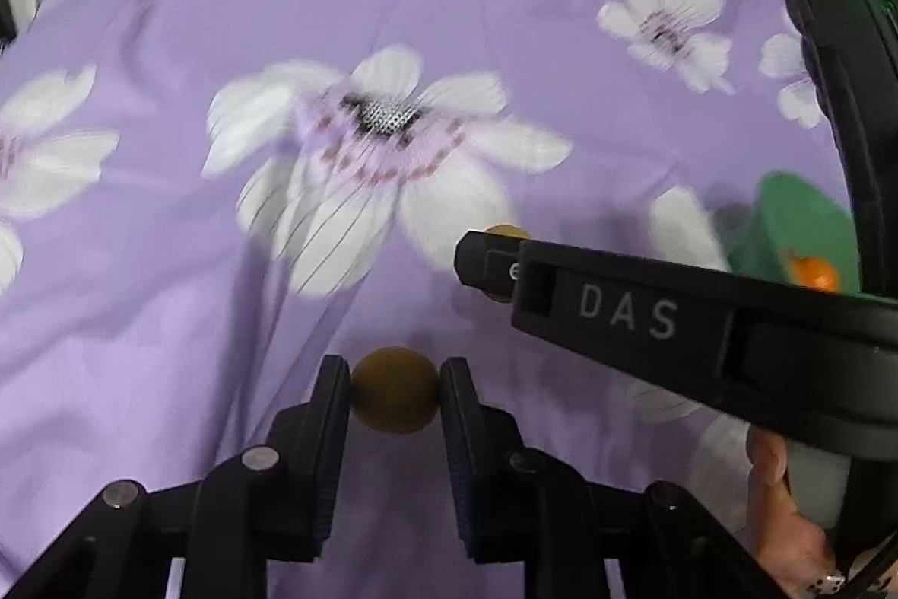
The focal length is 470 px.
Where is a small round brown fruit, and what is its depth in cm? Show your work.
Pixel: (394, 396)
Edge pixels: (392, 435), (396, 347)
Apparent span = sqrt((396 - 392)**2 + (435 - 347)**2) = 88 px
Real span ~ 2.5 cm
Distance = focal length * real span / apparent span = 470 * 2.5 / 88 = 13.4 cm
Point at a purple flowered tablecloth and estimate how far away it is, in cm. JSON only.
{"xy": [132, 8], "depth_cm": 34.1}
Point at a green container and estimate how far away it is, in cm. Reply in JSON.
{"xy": [793, 229], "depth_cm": 28.0}
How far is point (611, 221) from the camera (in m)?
0.274
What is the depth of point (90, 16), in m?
0.337
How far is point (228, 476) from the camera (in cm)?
7.4
